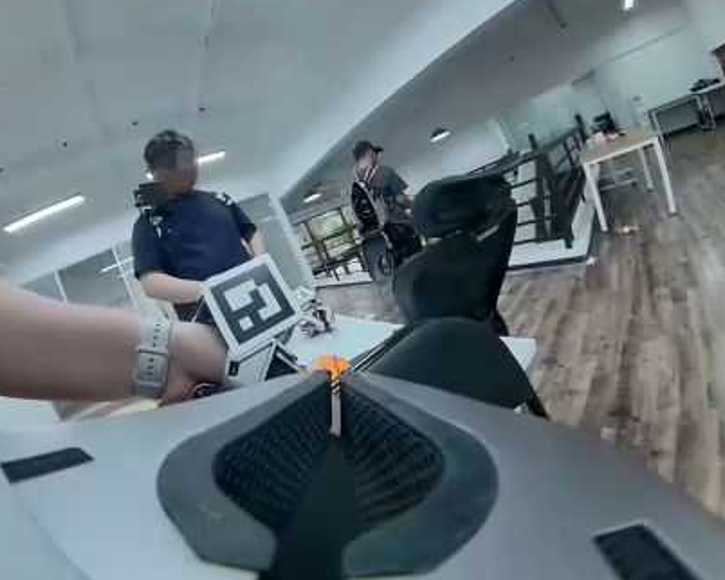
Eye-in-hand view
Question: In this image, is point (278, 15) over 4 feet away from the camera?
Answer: Yes.

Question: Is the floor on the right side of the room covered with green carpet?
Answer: No, the floor there has a wood-plank look.

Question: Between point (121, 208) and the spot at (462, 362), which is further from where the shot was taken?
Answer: point (121, 208)

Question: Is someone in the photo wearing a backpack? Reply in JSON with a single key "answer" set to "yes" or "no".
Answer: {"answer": "yes"}

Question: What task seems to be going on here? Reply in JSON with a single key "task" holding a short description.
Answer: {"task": "handling or setting up a device with a square black-and-white marker at a table"}

